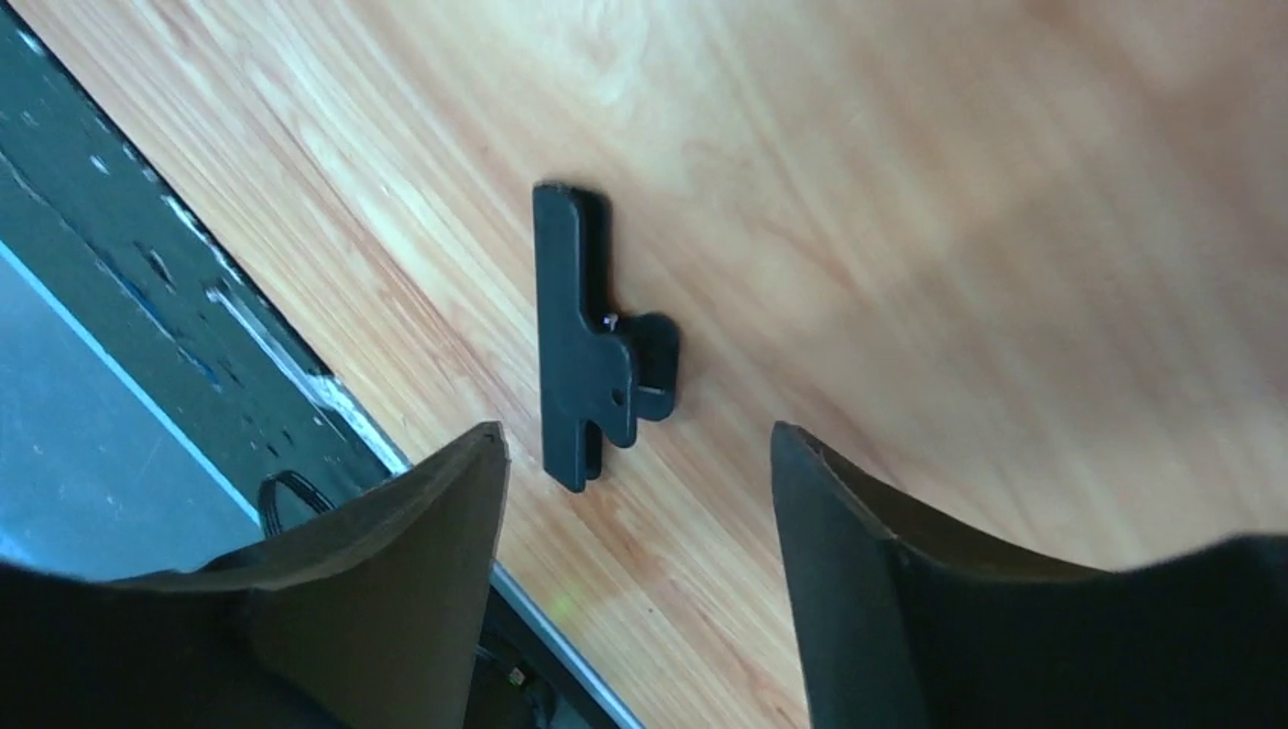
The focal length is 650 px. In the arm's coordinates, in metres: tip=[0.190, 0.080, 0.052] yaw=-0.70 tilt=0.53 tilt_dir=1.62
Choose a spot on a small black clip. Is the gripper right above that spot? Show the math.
Small black clip: pixel (609, 353)
Going straight down, the gripper lands at: (674, 355)
Gap right in the picture ≈ -0.015 m
Gap up in the picture ≈ 0.003 m
Picture right, in the arm's axes = (cos(yaw), sin(yaw)) = (cos(-0.70), sin(-0.70)) = (0.765, -0.644)
Picture up, in the arm's axes = (-sin(yaw), cos(yaw)) = (0.644, 0.765)
Move = gap right * picture right + gap up * picture up = -0.015 * (0.765, -0.644) + 0.003 * (0.644, 0.765) = (-0.010, 0.012) m
Goal = tip + move = (0.190, 0.080) + (-0.010, 0.012) = (0.180, 0.092) m
Distance to move = sqrt((-0.010)^2 + 0.012^2) = 0.016 m
Lined up (within 0.02 m)? 0.016 < 0.02, so yes
